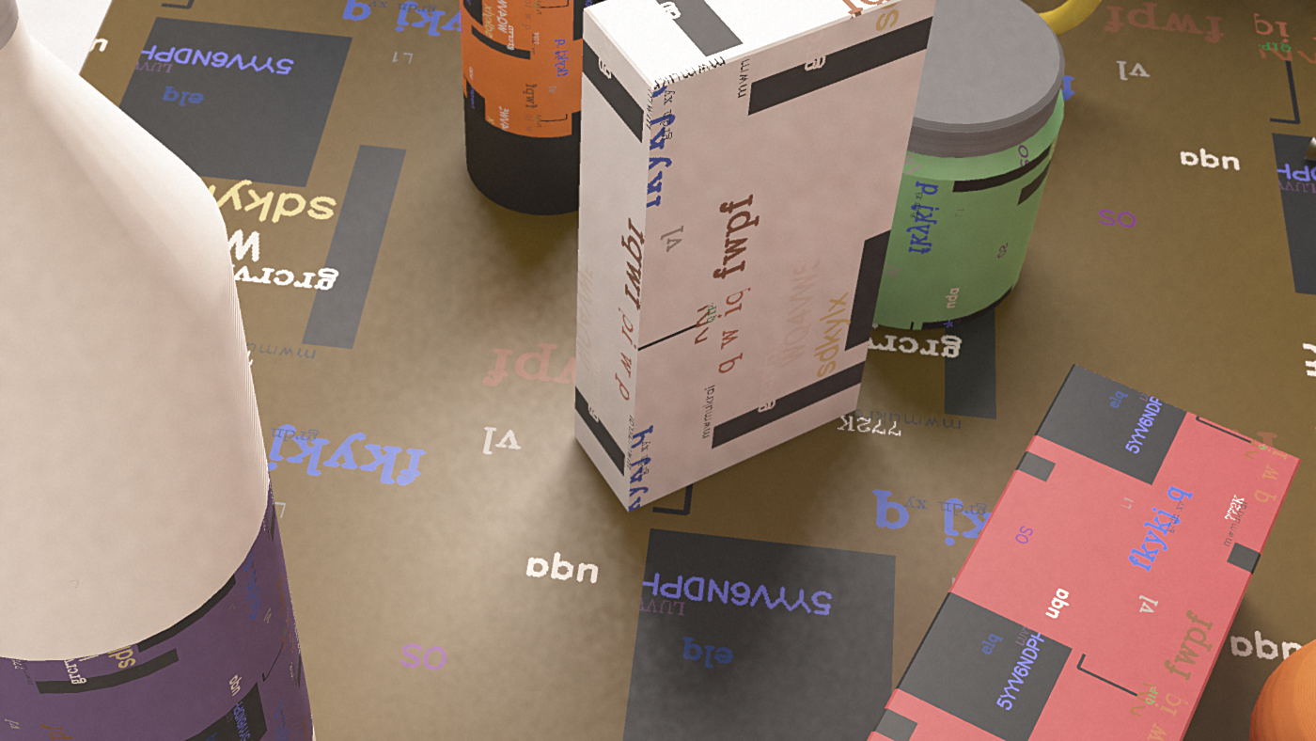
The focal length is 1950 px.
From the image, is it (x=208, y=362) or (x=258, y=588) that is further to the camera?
(x=258, y=588)

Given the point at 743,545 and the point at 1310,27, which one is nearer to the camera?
the point at 743,545

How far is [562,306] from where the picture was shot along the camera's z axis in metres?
0.703

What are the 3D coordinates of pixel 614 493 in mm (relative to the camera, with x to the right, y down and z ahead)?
(-15, 41, 650)

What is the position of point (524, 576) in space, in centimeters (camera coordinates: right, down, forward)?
(-4.3, 6.6, 62.7)

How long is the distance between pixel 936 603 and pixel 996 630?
0.287 feet

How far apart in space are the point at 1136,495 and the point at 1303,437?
0.136 meters

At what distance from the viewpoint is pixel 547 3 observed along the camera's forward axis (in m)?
0.655

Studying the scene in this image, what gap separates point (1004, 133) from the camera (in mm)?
632

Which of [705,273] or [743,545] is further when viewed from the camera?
[743,545]

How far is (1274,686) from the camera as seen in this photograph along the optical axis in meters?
0.561

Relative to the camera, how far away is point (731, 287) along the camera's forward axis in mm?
585

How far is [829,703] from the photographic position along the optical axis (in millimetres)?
602

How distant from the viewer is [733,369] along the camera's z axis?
61.7 cm

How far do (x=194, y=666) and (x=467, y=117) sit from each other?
1.054 feet

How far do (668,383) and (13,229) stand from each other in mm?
281

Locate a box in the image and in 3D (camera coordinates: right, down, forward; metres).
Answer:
(732,223), at (0.022, -0.042, 0.562)

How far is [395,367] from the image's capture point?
0.681 m
